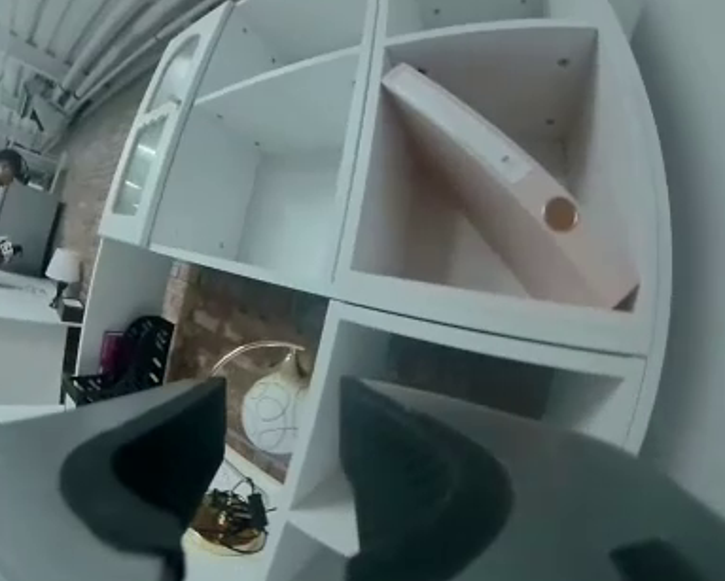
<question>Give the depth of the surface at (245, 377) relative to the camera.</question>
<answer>It's roughly 0.699 meters from the lens.</answer>
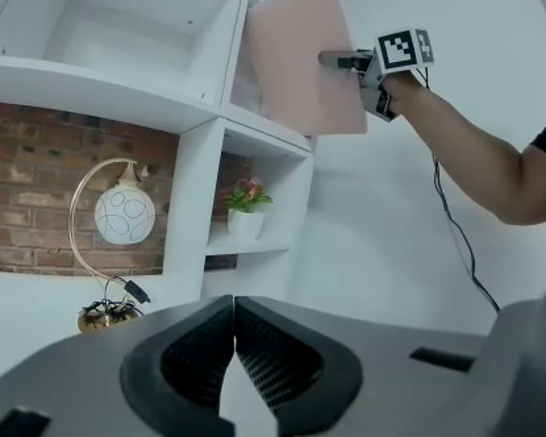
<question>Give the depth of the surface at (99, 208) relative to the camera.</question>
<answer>It's roughly 0.298 meters from the lens.</answer>
